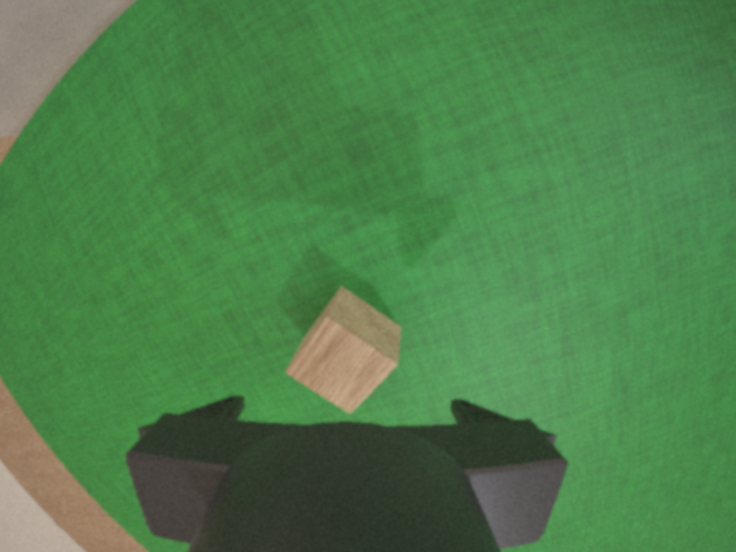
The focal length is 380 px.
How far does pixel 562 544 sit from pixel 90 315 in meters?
0.549

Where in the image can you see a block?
(347,352)

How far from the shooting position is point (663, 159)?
0.596 ft

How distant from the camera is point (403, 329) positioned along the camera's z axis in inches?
9.54

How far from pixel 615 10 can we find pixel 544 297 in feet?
0.628

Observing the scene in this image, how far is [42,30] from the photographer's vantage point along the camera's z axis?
1.014ft

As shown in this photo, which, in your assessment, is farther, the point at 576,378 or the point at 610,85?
the point at 576,378

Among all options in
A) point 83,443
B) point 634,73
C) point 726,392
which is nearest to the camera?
point 634,73

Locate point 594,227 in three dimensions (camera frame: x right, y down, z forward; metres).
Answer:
(0.140, -0.031, 0.204)

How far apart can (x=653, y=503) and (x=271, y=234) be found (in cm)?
47.4

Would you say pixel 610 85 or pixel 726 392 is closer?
pixel 610 85

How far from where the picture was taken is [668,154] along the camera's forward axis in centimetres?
18.0

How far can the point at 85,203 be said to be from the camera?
0.238 metres

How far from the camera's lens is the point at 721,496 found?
10.78 inches

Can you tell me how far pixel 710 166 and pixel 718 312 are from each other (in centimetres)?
11.5

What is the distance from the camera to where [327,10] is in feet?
0.590

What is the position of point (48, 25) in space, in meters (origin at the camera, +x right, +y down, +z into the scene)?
(-0.440, -0.364, 0.311)

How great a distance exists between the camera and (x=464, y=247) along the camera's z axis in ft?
0.720
